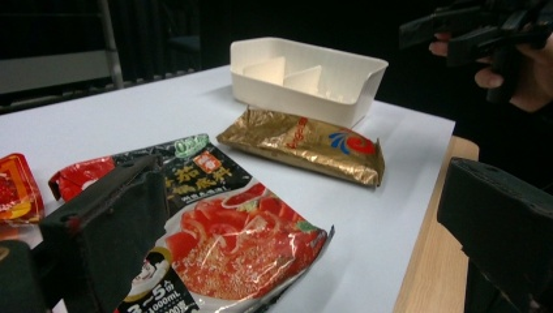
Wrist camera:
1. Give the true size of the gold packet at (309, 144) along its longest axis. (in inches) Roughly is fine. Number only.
7
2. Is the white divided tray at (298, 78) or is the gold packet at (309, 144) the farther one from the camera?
white divided tray
